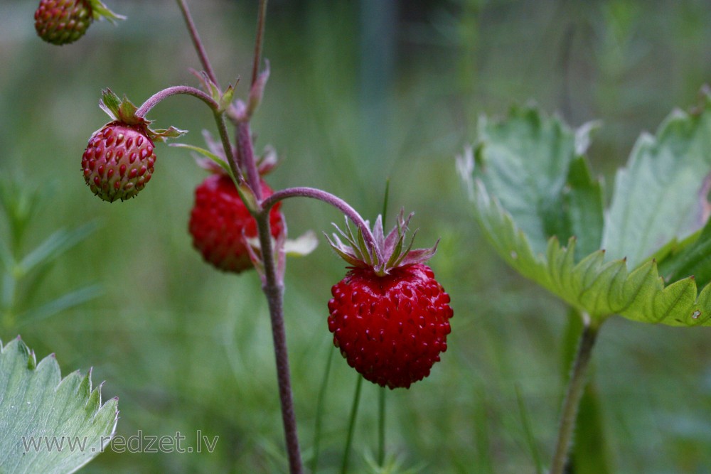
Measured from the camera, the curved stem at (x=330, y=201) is 0.111 m away.
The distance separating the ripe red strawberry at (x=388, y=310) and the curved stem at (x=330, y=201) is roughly 0.013 m.
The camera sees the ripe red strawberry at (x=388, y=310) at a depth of 0.112 m.
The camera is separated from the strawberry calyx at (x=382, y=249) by 0.116 m.
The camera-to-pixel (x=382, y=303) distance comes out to 0.113 m.
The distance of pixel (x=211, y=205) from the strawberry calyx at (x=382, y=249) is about 0.030 m.
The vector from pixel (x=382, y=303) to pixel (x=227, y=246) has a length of 0.029 m.
